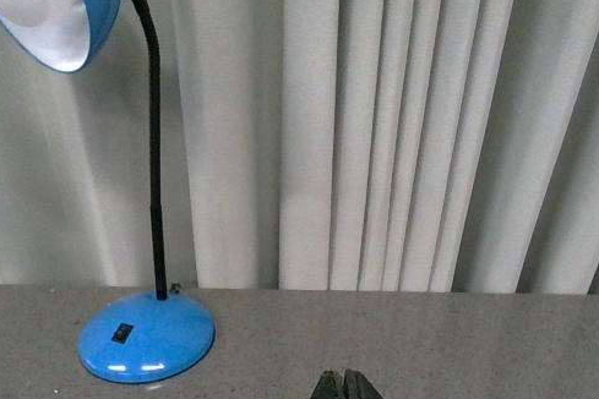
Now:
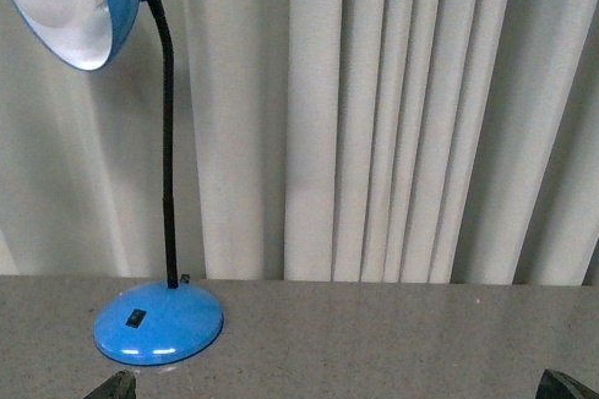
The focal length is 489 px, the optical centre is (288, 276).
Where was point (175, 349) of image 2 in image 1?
[164, 365]
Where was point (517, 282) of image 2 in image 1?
[521, 290]
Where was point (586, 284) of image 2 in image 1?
[591, 293]
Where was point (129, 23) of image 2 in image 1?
[109, 21]
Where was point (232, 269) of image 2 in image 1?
[224, 278]
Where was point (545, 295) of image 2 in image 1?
[550, 304]
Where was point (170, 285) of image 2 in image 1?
[159, 296]
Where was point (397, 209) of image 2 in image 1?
[397, 216]
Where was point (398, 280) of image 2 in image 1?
[397, 289]
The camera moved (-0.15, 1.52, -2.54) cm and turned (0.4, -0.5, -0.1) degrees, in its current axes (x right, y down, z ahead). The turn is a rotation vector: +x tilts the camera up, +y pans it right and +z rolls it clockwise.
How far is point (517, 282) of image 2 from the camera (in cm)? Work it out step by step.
Same point in image 1: (521, 290)
Lens distortion: small
Without the rotation = (521, 290) rotated by (-0.4, 0.5, 0.1) degrees = (526, 294)
Parallax in y = 294 - 282 = 12 px
Pixels from centre = 294 - 276 = 18 px
Depth = (focal length * move down - pixels from centre * move ahead) / parallax = (489 * 1.52 - 18 * (-2.54)) / 12 = (743.28 - (-45.72)) / 12 = 789 / 12 = 65.8 cm
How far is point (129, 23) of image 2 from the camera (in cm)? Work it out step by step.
Same point in image 1: (109, 21)
Lens distortion: small
Without the rotation = (109, 21) rotated by (-0.4, 0.5, 0.1) degrees = (115, 26)
Parallax in x = 115 - 129 = -14 px
Pixels from centre = 115 - 288 = -173 px
Depth = (focal length * move right - pixels from centre * move ahead) / parallax = (489 * (-0.15) - (-173) * (-2.54)) / (-14) = (-73.35 - 439.42) / (-14) = -512.77 / (-14) = 36.6 cm
